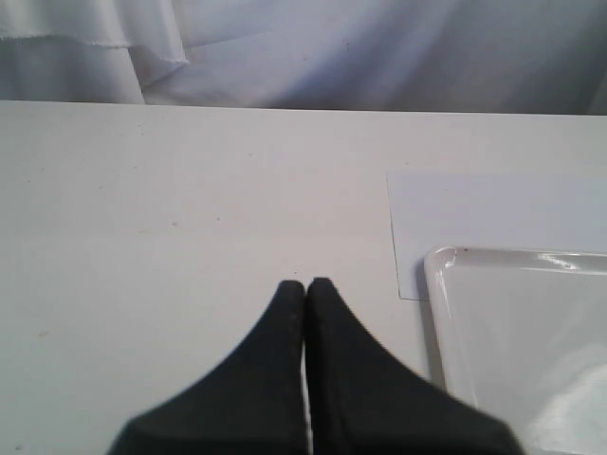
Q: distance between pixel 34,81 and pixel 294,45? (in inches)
~18.5 in
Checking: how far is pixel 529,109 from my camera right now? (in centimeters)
~88.0 cm
